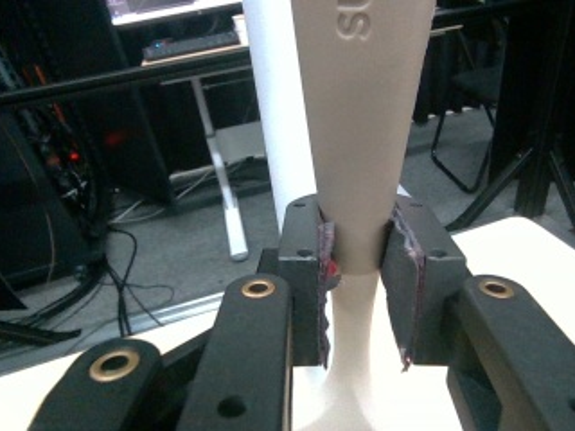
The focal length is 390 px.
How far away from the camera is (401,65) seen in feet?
0.217

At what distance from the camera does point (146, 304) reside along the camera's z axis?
1.342 m

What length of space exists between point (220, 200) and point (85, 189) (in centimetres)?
53.6

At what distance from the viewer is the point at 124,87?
0.909m

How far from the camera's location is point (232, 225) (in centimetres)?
153.8

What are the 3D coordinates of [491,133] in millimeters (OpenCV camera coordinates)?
(1088, -436, 1992)

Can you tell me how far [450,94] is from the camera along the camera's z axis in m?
2.133

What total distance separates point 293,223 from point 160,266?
148.6 centimetres

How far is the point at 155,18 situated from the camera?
1381 millimetres

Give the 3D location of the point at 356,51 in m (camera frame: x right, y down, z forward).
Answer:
(0.012, -0.028, 0.065)

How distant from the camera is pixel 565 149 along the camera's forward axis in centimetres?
136.2

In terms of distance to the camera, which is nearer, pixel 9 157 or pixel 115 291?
pixel 9 157

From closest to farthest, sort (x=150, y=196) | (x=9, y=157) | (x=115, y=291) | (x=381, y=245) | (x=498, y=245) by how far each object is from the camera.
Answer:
(x=381, y=245) < (x=498, y=245) < (x=9, y=157) < (x=115, y=291) < (x=150, y=196)

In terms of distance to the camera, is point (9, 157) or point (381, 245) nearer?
point (381, 245)

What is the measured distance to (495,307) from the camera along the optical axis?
64 millimetres

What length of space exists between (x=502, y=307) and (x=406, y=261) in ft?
0.071

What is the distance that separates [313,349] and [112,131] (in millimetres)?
1743

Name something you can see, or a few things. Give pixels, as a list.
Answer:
- pole [274, 99]
